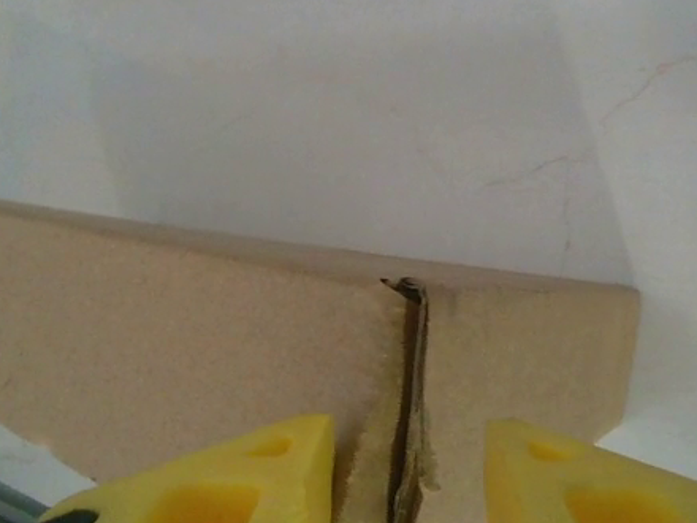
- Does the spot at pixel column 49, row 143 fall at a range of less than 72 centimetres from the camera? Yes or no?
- yes
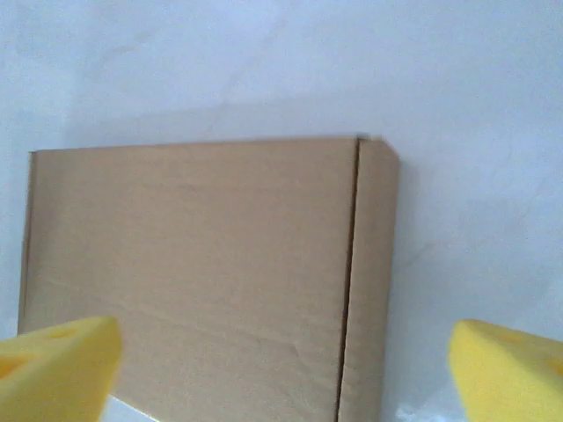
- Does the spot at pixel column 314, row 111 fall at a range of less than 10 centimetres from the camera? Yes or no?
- no
